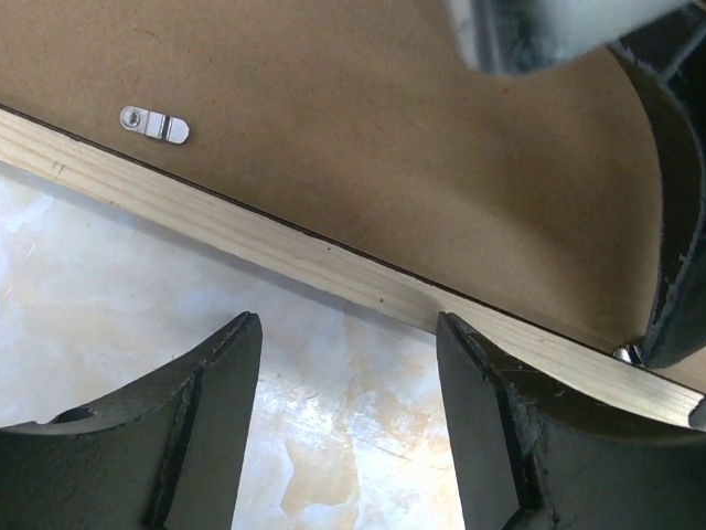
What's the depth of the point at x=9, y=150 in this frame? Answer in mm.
141 mm
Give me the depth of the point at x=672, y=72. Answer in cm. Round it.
8 cm
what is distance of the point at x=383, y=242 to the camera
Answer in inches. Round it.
6 in
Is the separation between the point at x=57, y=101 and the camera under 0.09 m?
no
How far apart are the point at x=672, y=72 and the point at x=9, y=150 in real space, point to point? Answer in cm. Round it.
17 cm
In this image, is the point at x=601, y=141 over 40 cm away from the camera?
no
